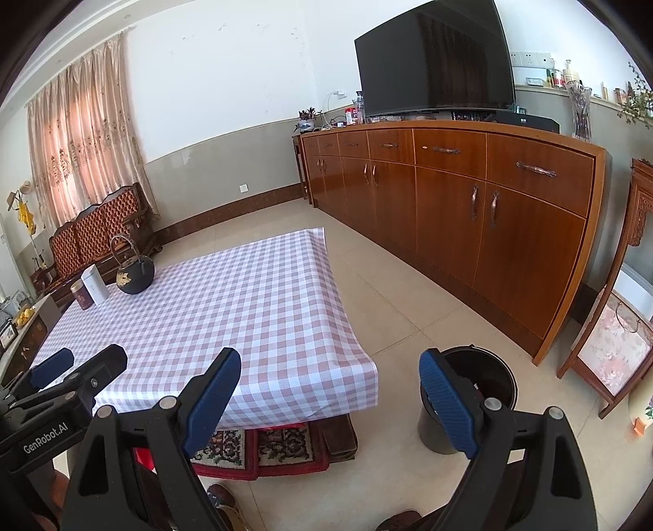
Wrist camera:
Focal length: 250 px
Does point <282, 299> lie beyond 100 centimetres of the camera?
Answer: no
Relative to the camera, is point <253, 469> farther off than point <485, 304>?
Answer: no
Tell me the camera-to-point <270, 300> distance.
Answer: 47.9 centimetres
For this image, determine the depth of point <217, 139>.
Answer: 221.5 centimetres
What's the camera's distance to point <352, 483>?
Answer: 50.7 centimetres
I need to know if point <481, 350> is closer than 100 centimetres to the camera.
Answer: yes
